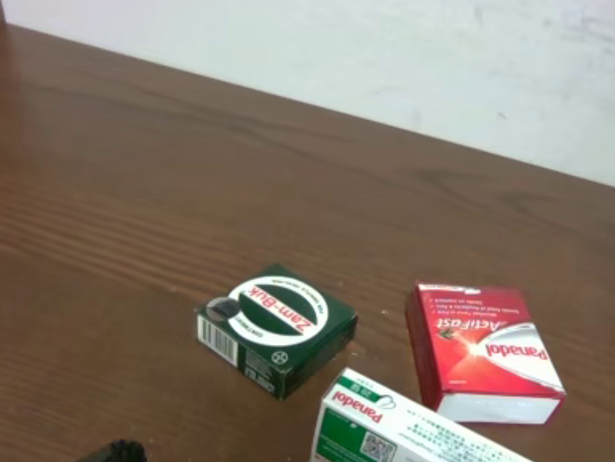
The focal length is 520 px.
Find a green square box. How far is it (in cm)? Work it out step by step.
Position in the image: (278, 326)
Edges: (230, 291), (325, 361)
Apparent size = √((325 - 230)² + (361 - 291)²) = 118 px
Physical size ≈ 6.6 cm
Distance from the camera = focal length · physical size / apparent size = 520 · 6.6 / 118 = 29.1 cm
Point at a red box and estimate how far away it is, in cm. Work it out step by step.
Position in the image: (484, 368)
Edges: (414, 351), (548, 356)
Apparent size = √((548 - 414)² + (356 - 351)²) = 134 px
Physical size ≈ 7.7 cm
Distance from the camera = focal length · physical size / apparent size = 520 · 7.7 / 134 = 29.9 cm
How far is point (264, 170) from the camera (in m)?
0.459
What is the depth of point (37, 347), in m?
0.270
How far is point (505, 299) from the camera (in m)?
0.331
